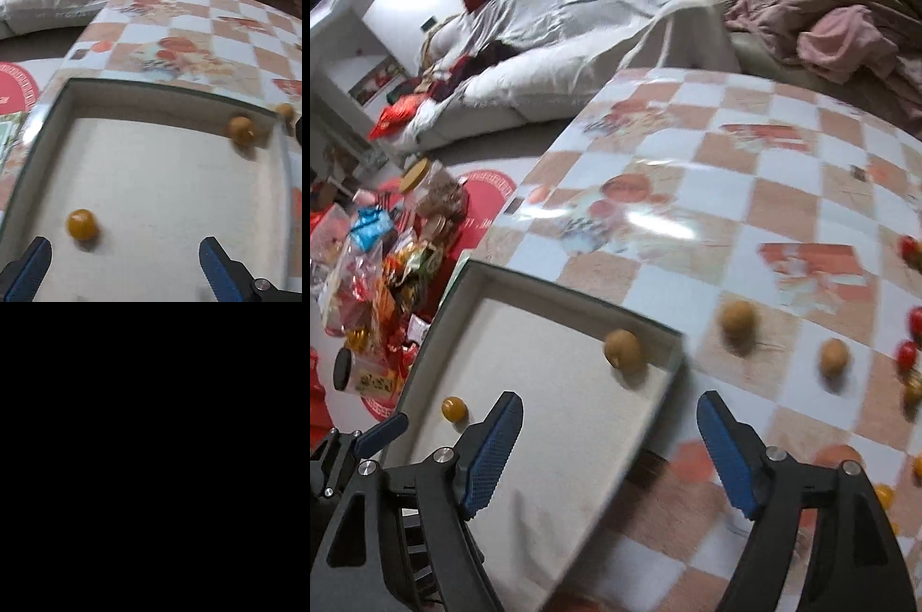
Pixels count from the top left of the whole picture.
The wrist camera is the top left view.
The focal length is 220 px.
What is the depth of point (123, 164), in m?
0.191
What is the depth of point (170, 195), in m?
0.176
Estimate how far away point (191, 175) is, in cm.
18.2
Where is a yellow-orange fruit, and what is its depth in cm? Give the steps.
Pixel: (81, 224)
Edge pixels: (67, 231), (97, 221)
Apparent size = √((97 − 67)² + (231 − 221)²) = 32 px
True size ≈ 2.3 cm
Depth = focal length × true size / apparent size = 220 × 2.3 / 32 = 15.8 cm
